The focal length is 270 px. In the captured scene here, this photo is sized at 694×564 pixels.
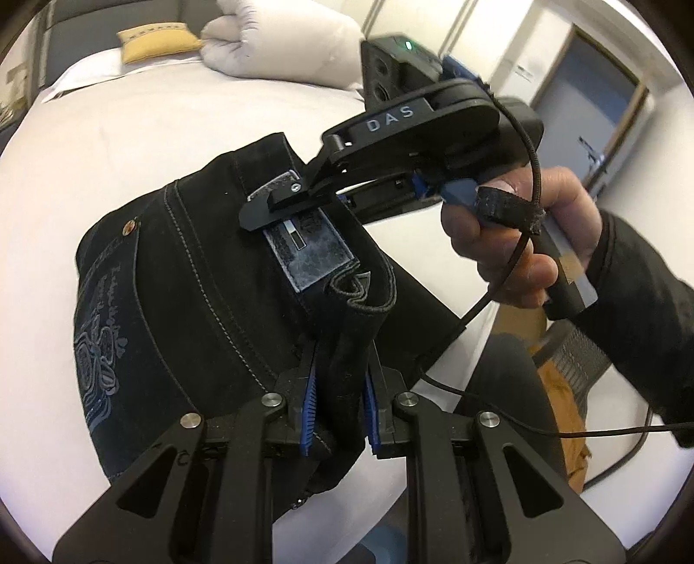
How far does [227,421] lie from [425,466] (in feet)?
0.190

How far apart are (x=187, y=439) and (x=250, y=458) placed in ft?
0.069

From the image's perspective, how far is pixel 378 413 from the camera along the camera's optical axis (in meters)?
0.075

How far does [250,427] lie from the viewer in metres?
0.064

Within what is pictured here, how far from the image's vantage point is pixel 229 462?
0.051 m

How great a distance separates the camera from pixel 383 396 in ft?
0.270

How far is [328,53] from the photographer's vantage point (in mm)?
786

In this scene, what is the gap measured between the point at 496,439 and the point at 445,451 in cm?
1.6

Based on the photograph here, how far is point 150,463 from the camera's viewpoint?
0.046 m

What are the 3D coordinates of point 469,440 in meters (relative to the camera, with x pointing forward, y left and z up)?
(0.062, -0.037, -0.045)

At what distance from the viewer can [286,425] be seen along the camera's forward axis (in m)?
0.072

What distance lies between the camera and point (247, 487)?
0.146ft

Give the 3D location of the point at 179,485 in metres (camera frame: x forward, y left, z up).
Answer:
(0.043, 0.039, -0.049)

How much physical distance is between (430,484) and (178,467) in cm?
6.2

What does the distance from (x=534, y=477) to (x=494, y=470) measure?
0.61 inches

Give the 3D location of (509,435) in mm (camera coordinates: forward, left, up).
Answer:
(56, -47, -42)

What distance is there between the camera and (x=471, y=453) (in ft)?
0.201
